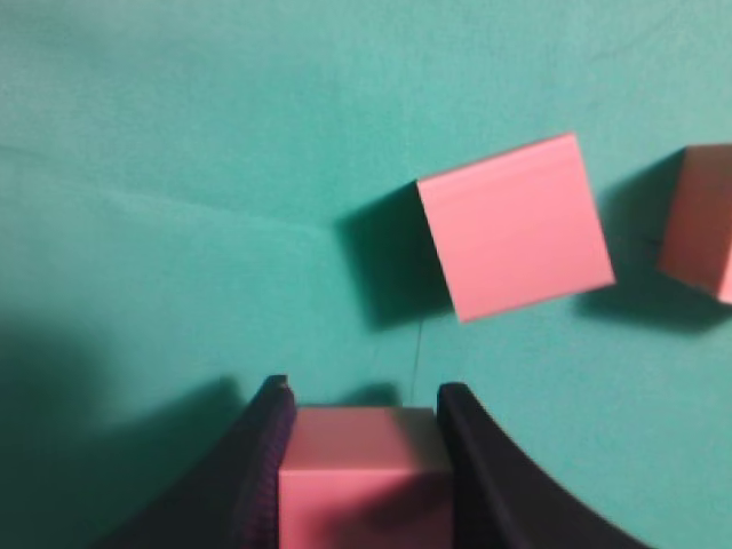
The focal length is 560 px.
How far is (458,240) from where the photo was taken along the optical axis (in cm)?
11.1

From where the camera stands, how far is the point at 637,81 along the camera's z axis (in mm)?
126

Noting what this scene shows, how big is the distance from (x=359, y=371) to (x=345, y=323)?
0.044ft

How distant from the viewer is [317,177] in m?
0.140

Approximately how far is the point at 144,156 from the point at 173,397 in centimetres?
6.6

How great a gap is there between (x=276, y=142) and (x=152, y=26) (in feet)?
0.134

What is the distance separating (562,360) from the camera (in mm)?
142

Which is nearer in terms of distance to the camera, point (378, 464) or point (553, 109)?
point (378, 464)

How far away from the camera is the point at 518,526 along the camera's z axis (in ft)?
0.232

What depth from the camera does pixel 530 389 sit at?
144 millimetres

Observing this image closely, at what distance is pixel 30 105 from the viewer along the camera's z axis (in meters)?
0.147

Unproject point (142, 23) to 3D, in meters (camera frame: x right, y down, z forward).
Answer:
(-0.055, -0.056, 0.138)

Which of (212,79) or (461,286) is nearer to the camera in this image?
(461,286)

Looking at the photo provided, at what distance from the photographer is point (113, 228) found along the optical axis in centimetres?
15.0

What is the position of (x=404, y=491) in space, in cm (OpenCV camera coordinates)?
(0.6, 4.2, 9.9)

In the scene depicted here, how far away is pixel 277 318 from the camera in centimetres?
14.9

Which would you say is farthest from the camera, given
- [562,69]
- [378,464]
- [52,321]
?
[52,321]

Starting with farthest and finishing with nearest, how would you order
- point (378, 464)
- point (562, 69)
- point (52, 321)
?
point (52, 321)
point (562, 69)
point (378, 464)

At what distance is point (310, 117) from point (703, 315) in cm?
10.7

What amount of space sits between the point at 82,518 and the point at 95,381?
4.4 cm

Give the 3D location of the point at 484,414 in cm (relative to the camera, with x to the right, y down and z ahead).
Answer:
(2.0, 2.8, 9.9)

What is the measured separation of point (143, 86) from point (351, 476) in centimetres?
10.6

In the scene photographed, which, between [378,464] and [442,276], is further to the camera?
[442,276]
